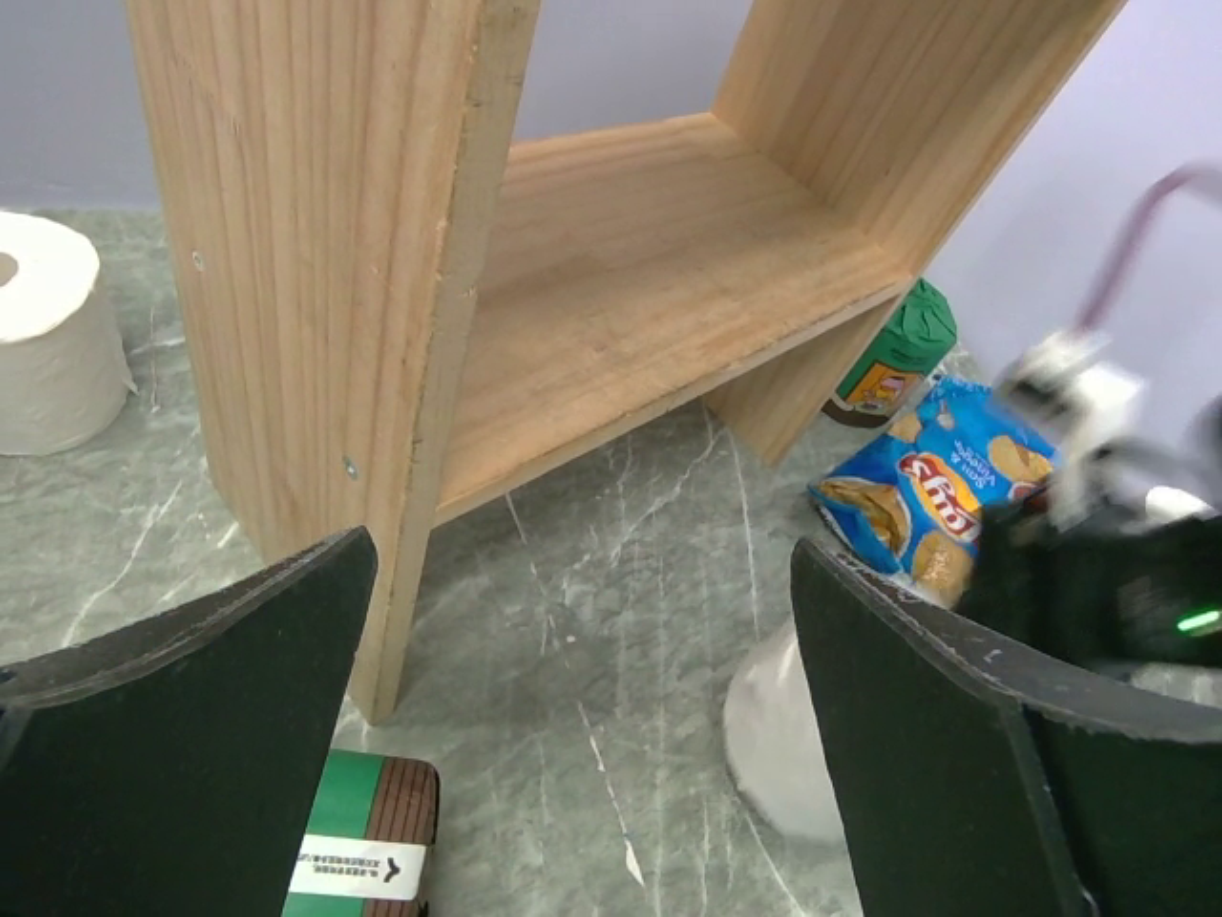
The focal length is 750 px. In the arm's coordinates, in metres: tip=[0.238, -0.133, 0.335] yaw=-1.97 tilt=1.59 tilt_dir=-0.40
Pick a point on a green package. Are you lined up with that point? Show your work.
Green package: at (363, 843)
Going straight down, the gripper lands at: (434, 836)
Offset right in the picture ≈ -0.027 m
Offset up in the picture ≈ -0.007 m
Picture right, in the arm's axes = (cos(yaw), sin(yaw)) = (cos(-1.97), sin(-1.97)) = (-0.389, -0.921)
Picture up, in the arm's axes = (-sin(yaw), cos(yaw)) = (0.921, -0.389)
Move = offset right · picture right + offset up · picture up = -0.027 · (-0.389, -0.921) + (-0.007) · (0.921, -0.389) = (0.004, 0.028) m
Target = tip + move = (0.238, -0.133) + (0.004, 0.028) = (0.242, -0.105) m
Distance to move = √(0.004² + 0.028²) = 0.028 m
Lined up (within 0.02 m)? 0.028 ≥ 0.02, so no
